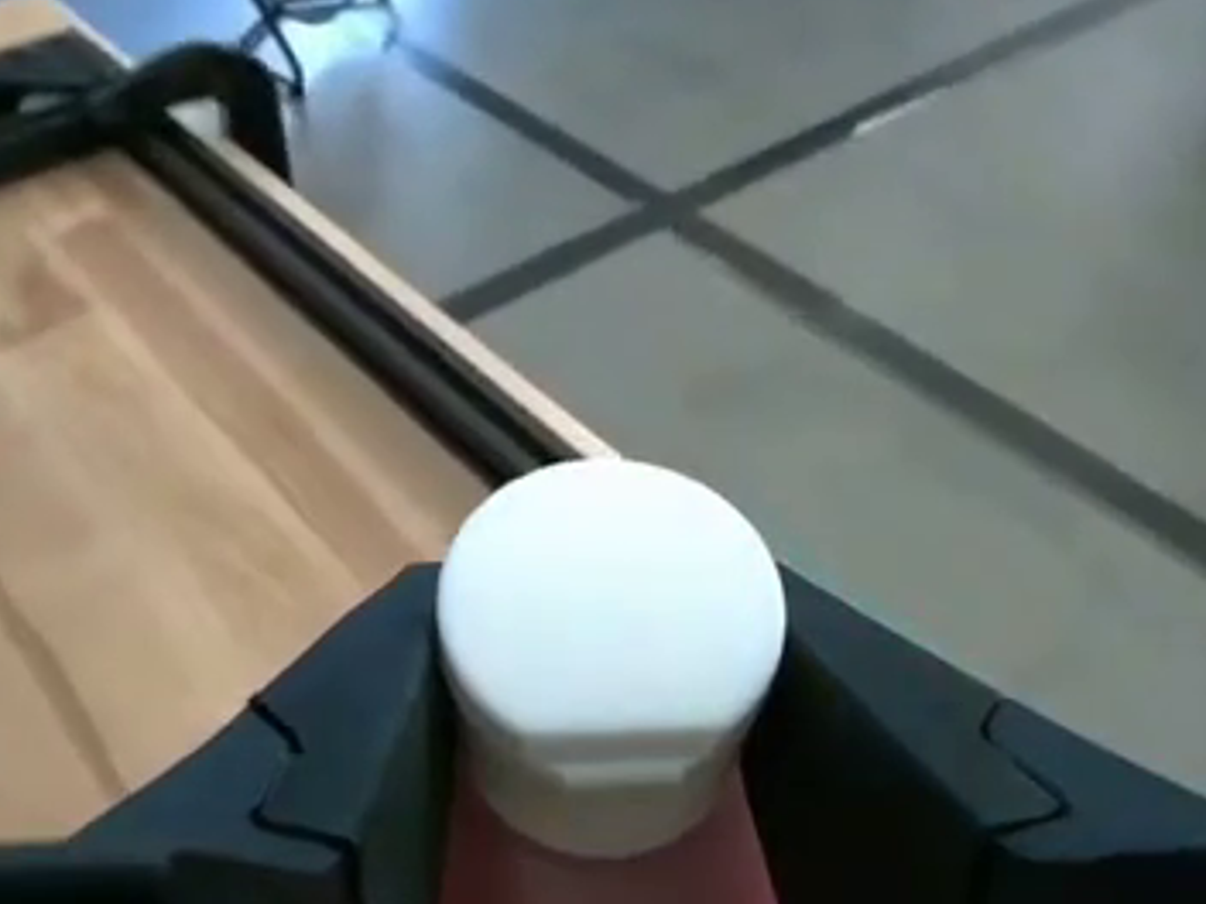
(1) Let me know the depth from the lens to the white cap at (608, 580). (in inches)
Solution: ~3.5 inches.
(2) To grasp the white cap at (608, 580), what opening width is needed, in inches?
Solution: ~1.0 inches.
